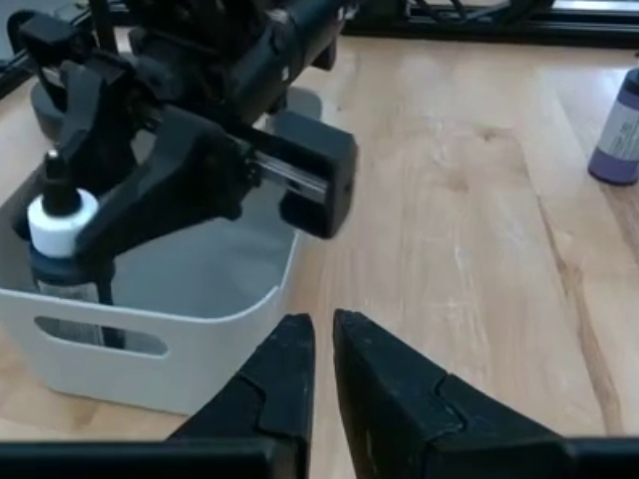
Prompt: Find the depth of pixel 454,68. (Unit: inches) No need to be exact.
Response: The z-distance from the camera to pixel 454,68 is 22 inches.

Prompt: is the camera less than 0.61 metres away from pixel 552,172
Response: yes

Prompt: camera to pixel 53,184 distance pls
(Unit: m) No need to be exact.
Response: Pixel 53,184 lies at roughly 0.19 metres from the camera.

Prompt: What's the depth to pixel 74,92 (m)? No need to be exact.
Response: The z-distance from the camera to pixel 74,92 is 0.22 metres.

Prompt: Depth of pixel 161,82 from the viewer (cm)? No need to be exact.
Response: The distance from the camera to pixel 161,82 is 23 centimetres.

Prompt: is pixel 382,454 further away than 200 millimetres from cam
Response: no

